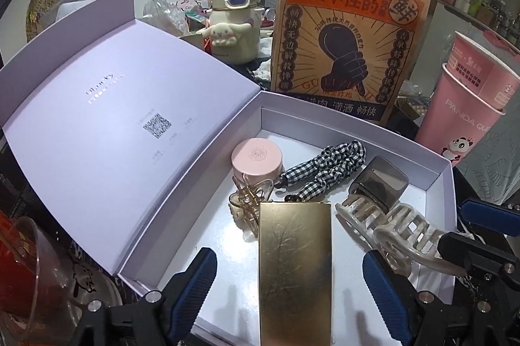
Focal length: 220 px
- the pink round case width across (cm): 4.9
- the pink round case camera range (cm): 21.4
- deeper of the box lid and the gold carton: box lid
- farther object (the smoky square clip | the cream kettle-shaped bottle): cream kettle-shaped bottle
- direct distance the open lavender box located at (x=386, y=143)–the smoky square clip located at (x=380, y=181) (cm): 5.1
